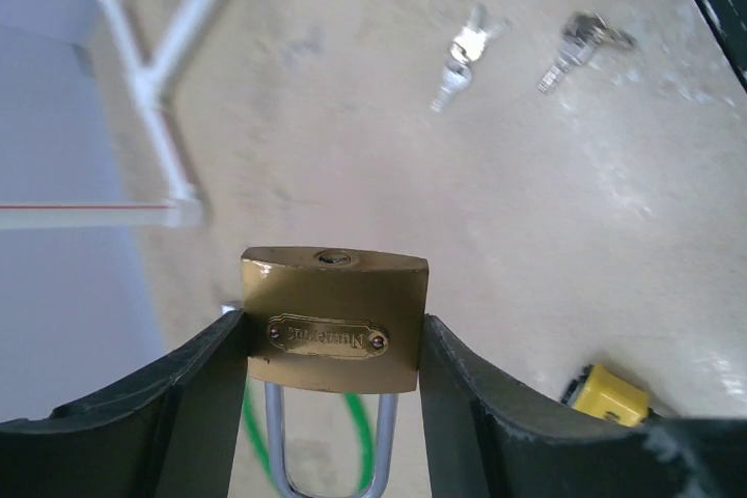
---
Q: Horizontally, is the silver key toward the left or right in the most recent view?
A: right
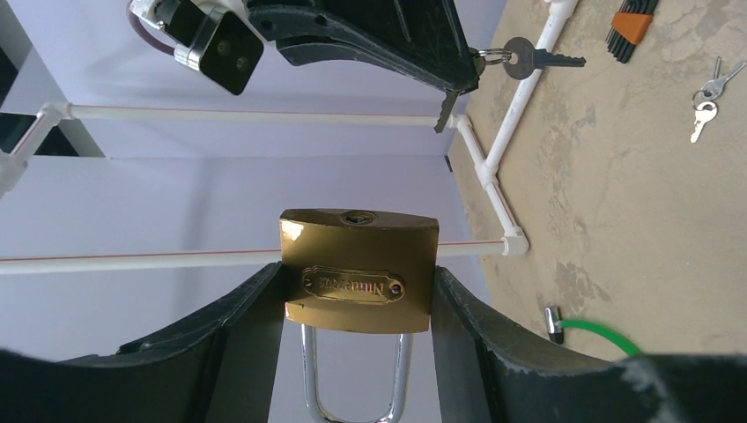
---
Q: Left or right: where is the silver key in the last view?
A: right
